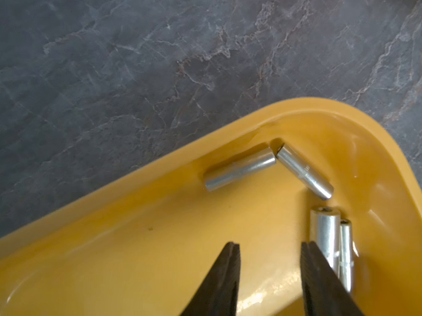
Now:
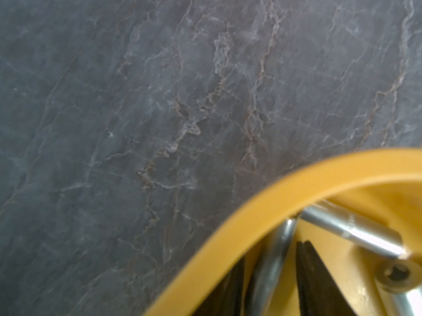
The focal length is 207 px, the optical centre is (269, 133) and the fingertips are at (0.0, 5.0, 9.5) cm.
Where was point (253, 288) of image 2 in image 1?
[226, 166]
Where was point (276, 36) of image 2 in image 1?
[302, 23]
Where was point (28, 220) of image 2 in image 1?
[84, 54]
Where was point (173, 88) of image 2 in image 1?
[223, 19]
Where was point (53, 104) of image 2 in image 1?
out of view
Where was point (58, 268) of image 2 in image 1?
[92, 96]
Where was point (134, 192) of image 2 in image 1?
[169, 72]
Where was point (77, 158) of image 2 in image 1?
[138, 30]
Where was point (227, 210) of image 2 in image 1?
[227, 115]
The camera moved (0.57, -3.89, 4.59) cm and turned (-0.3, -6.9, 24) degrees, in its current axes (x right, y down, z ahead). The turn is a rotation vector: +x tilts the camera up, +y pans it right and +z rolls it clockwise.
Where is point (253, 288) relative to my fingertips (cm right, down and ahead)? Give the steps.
Match in image 1: (226, 166)
Lens distortion: small
Corrected for the turn = (226, 166) rotated by (0.3, 6.9, -24) degrees = (267, 174)
Shift in y = 174 − 288 = -114 px
Pixels from centre = 174 − 133 = 41 px
Depth = (focal length × move down − pixels from centre × move ahead) ÷ shift = (207 × (-3.89) − 41 × 4.59) ÷ (-114) = (-805.23 − 188.19) ÷ (-114) = -993.42 ÷ (-114) = 8.7 cm
Right of the camera ≈ -0.6 cm
Down from the camera ≈ 6.1 cm
From the fingertips = (right, down, depth) − fingertips = (-0.6, 6.1, 8.7) − (0.0, 5.0, 9.5) = (-0.6, 1.1, -0.8) cm
Would closing now pinch that exact spot? yes
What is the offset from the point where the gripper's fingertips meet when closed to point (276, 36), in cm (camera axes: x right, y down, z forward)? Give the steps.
Match in image 1: (302, 23)
Lens distortion: small, but non-square pixels can throw off triangulation
Estimated depth ≈ 10.8 cm
Right of the camera ≈ 0.4 cm
Down from the camera ≈ -4.7 cm
From the fingertips = (right, down, depth) − fingertips = (0.4, -4.7, 10.8) − (0.0, 5.0, 9.5) = (0.4, -9.7, 1.3) cm
Would closing now pinch that exact spot? no
